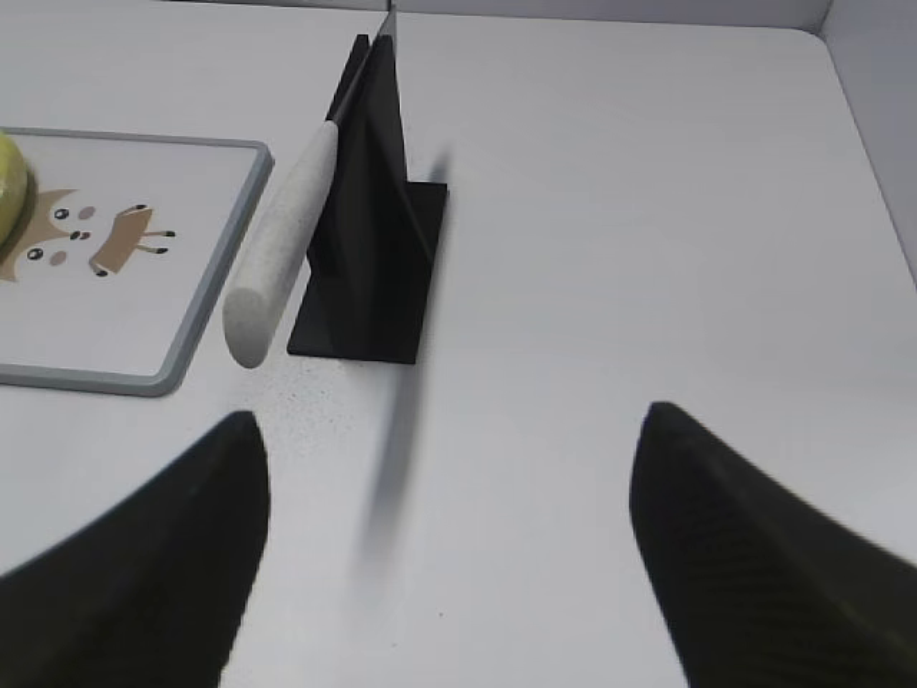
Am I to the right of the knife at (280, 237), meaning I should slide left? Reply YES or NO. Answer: YES
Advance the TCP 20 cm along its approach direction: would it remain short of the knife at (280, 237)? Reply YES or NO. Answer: NO
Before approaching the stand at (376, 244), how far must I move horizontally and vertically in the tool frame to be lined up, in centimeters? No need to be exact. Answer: Left by 4 cm / down by 6 cm
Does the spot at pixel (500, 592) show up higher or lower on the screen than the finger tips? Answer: Lower
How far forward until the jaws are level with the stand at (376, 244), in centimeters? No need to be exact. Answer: 30 cm
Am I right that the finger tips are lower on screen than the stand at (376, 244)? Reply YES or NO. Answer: YES
